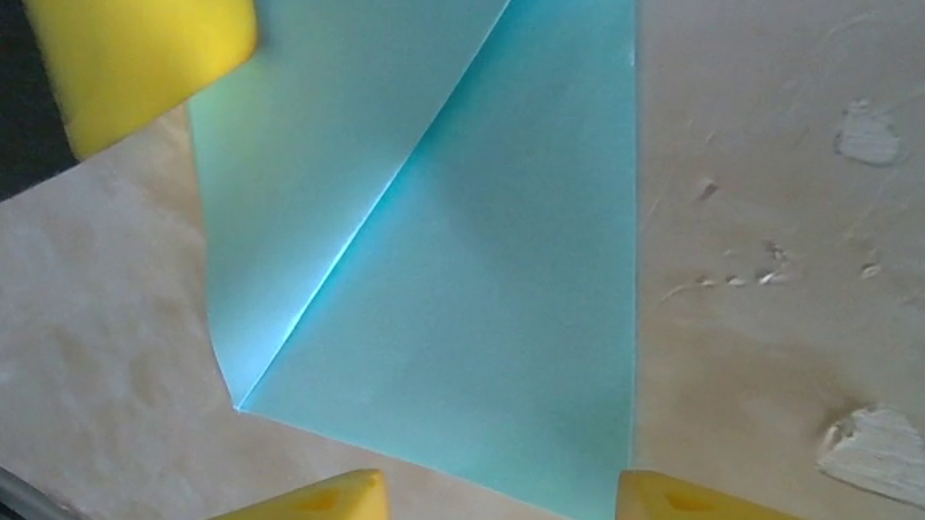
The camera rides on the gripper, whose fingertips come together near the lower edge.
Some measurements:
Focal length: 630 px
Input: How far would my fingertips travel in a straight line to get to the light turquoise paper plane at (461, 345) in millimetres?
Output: 30
